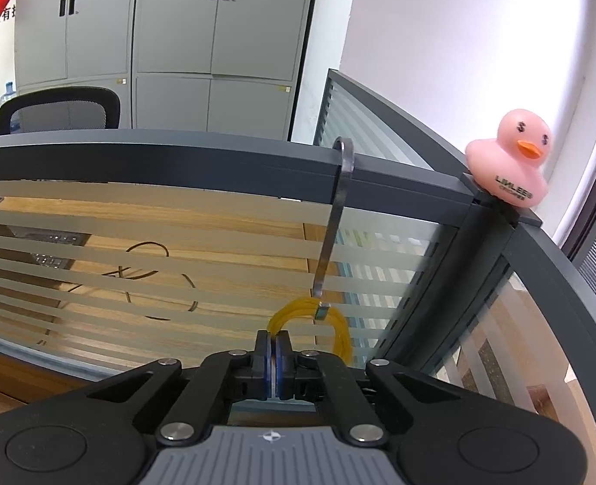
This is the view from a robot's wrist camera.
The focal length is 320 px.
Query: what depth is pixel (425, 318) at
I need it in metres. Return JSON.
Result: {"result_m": 0.186}
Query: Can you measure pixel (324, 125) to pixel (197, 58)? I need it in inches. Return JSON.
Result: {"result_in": 48.5}
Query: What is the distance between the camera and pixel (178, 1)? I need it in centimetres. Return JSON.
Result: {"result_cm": 130.0}
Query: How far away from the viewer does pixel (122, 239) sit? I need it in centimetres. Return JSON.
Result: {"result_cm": 14.3}
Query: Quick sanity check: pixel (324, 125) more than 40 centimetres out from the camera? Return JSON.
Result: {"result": true}
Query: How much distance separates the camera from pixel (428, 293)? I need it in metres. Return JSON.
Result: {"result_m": 0.176}
